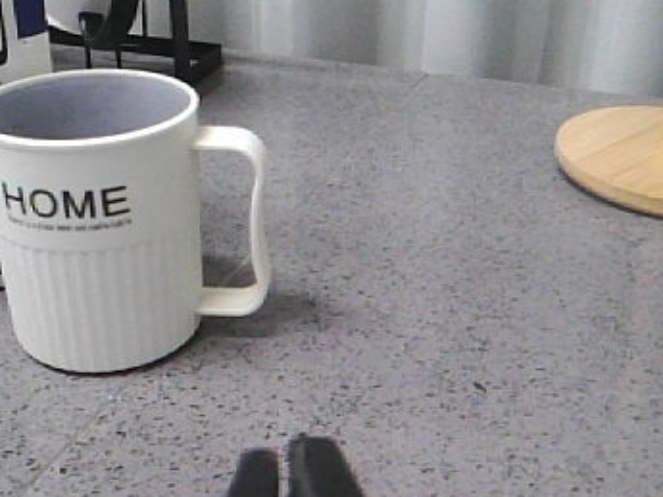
- I'd like the distance from the camera to the point at <540, 129>. Use inches. No need to be exact. Tell me briefly.
- The depth at the point at <540, 129> is 23 in.
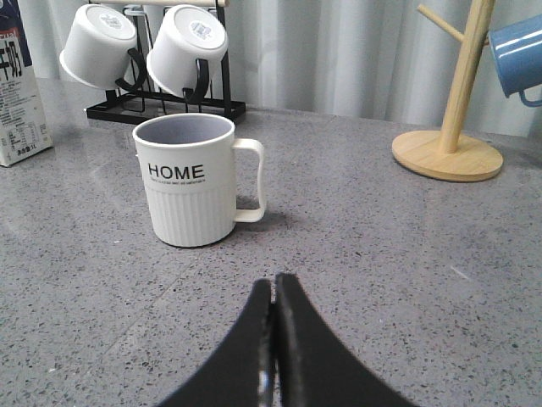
- I'd like the distance from the camera to the point at <513, 140>. Use inches. No need to be exact. Tell me briefly.
- The depth at the point at <513, 140> is 23 in.
